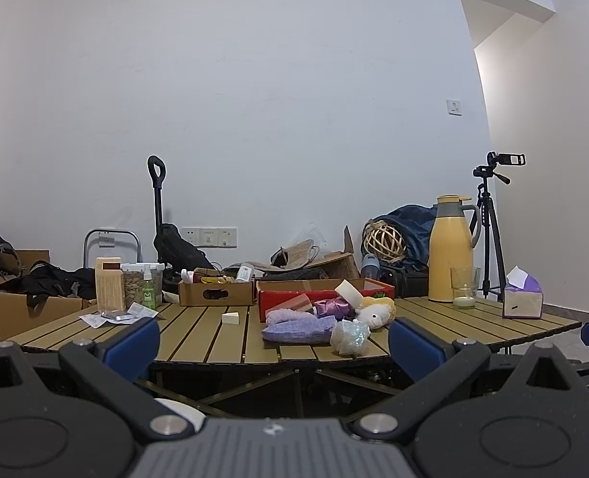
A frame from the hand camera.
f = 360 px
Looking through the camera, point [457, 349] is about 0.3 feet away.
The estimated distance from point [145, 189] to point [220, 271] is 2.0 feet.
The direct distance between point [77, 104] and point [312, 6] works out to 4.5 feet.
